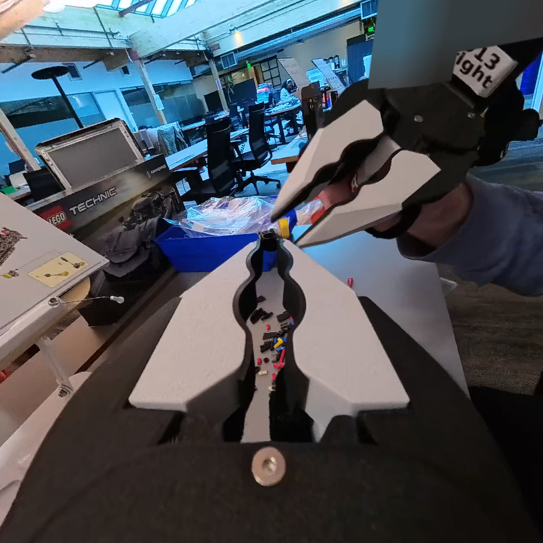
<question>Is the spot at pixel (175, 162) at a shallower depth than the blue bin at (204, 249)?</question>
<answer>no</answer>
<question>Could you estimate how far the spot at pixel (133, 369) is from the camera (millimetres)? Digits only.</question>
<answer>70</answer>
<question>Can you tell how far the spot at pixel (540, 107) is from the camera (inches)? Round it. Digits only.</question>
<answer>120</answer>
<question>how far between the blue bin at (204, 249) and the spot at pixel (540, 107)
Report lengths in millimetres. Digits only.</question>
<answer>4253</answer>
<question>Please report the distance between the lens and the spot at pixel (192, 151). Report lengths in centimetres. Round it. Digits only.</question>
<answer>320</answer>
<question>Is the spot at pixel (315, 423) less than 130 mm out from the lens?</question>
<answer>no</answer>
